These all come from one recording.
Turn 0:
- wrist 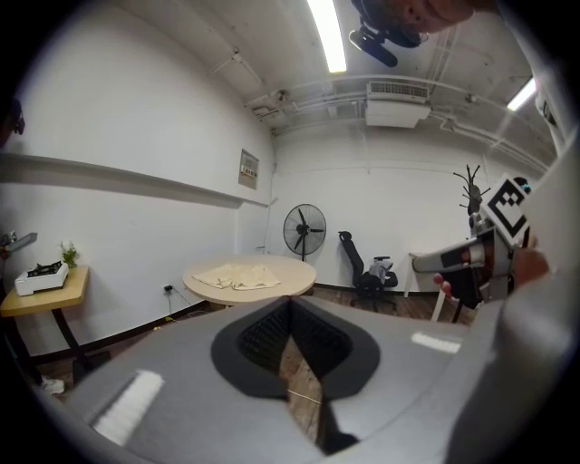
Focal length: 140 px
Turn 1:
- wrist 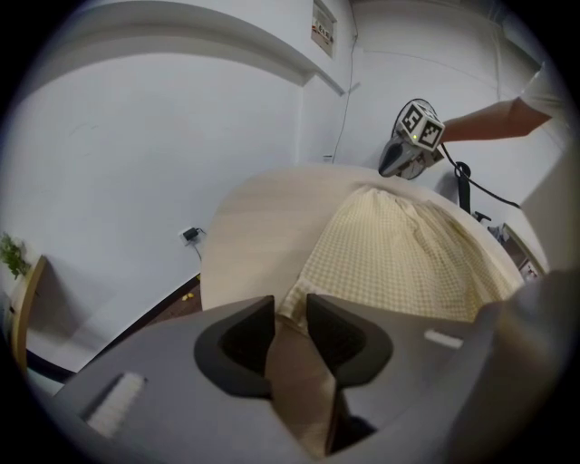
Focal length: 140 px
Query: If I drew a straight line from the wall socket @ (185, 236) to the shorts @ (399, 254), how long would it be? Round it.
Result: approx 0.8 m
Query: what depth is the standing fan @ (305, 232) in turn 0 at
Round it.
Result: Around 2.0 m.
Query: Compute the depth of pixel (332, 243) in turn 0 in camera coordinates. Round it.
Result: Around 2.1 m.
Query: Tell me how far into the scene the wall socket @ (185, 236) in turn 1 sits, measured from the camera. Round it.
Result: That's 0.6 m.
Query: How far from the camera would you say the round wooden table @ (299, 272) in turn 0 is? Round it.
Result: 0.9 m, roughly.
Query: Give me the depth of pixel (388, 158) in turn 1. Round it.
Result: It's 0.3 m away.
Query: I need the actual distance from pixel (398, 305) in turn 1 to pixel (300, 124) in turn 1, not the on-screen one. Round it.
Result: Roughly 1.3 m in a straight line.
